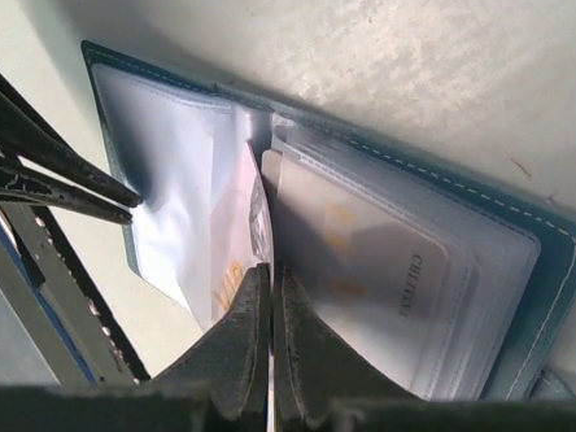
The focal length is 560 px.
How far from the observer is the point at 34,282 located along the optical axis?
1.073ft

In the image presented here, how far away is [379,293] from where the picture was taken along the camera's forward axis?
0.425 ft

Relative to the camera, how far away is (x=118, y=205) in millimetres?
195

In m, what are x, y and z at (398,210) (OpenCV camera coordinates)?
(0.023, -0.001, 0.118)

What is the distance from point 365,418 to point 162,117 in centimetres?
14.8

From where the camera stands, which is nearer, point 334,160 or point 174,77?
point 334,160

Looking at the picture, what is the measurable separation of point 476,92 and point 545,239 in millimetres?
33

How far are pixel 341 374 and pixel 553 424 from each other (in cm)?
4.8

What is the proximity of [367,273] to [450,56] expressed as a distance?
50mm

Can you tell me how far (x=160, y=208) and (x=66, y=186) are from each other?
0.108 ft

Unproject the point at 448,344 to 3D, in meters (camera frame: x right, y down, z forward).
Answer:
(0.035, 0.028, 0.124)

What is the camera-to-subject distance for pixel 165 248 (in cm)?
20.5

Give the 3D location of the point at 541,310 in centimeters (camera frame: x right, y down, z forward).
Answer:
(5.4, 2.0, 12.0)

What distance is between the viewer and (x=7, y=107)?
15.6cm

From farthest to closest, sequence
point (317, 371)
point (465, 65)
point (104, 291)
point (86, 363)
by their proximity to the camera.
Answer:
point (86, 363)
point (104, 291)
point (465, 65)
point (317, 371)

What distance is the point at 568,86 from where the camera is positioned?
0.334 feet

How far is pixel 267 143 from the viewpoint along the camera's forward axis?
14.8cm

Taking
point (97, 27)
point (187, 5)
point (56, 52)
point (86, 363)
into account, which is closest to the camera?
point (187, 5)

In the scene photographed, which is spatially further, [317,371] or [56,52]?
[56,52]

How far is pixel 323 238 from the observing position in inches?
5.33

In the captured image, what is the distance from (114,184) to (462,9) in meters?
0.122

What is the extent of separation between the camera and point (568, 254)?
112 millimetres

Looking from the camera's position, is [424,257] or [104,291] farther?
[104,291]
